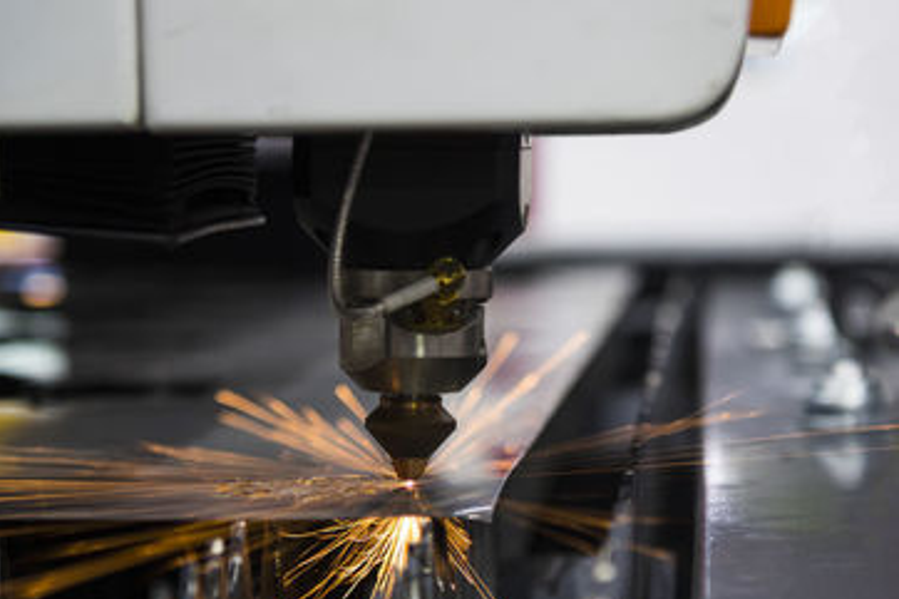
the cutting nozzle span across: 1 inch
